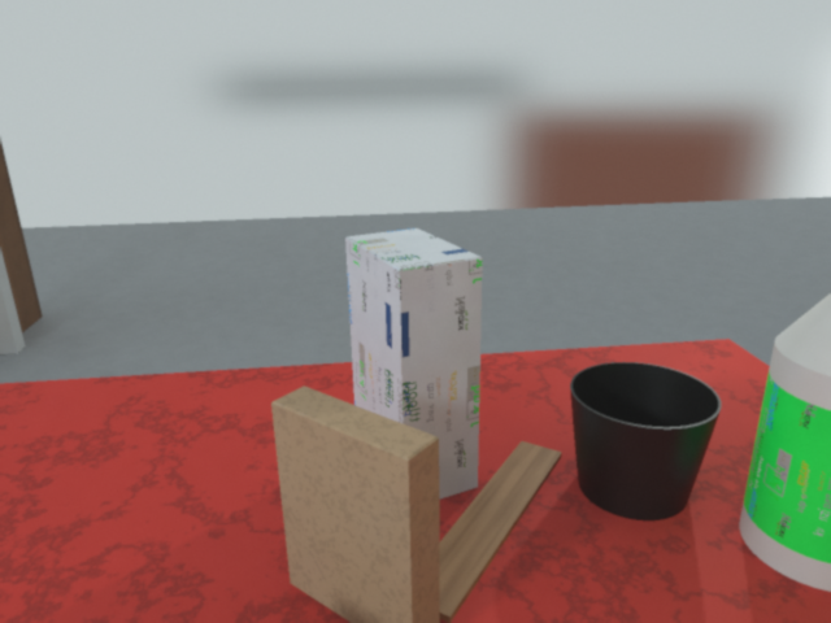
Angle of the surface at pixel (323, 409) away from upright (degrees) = 90
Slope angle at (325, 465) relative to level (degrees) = 90
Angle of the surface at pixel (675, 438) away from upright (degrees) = 7
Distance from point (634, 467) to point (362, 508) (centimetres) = 15.2
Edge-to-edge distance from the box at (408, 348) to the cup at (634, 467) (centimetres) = 5.0
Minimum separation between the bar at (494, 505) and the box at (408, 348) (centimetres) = 0.5
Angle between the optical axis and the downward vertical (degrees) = 70
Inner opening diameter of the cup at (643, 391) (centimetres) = 7.5
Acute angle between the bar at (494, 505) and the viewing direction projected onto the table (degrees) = 31
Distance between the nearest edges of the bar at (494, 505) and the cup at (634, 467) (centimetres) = 1.4
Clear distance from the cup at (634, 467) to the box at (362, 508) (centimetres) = 11.4
